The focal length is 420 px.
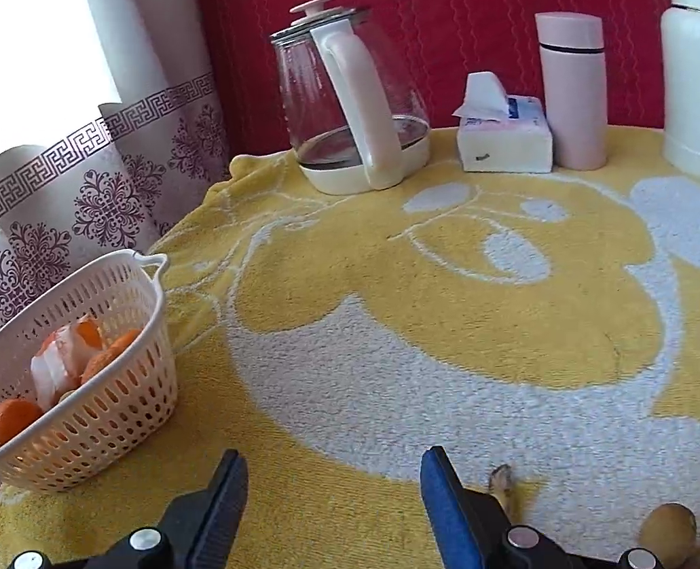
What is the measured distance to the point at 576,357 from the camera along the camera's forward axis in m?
0.193

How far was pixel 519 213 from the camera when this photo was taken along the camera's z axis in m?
0.302

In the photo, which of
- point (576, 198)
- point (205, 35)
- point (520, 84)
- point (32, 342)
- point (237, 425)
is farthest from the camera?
point (205, 35)

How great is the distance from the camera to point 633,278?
22.6 centimetres

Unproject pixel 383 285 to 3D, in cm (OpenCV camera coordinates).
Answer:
(2.3, 0.0, 28.2)

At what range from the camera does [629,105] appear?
595 mm

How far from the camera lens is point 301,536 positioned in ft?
0.500

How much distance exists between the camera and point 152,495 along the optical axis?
0.181m

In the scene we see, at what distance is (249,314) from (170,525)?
0.216 meters

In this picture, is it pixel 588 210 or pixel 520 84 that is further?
pixel 520 84

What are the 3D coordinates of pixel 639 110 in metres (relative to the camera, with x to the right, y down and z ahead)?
(0.531, -0.347, 0.590)

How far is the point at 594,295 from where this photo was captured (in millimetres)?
224

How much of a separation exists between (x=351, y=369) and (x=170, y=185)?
673 mm

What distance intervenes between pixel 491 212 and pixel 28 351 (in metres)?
0.382

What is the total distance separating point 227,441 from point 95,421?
7.3cm

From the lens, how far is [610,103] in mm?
610

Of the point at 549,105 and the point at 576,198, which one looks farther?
the point at 549,105

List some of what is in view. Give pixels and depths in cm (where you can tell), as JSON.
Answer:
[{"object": "pink flask", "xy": [572, 93], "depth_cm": 32.4}, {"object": "small brown fruit", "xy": [671, 531], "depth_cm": 9.2}, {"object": "yellow towel", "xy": [474, 324], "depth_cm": 23.2}, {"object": "glass kettle", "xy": [352, 107]}, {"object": "tissue pack", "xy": [504, 137], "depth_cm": 36.6}, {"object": "white perforated basket", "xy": [114, 406], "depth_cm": 17.7}]
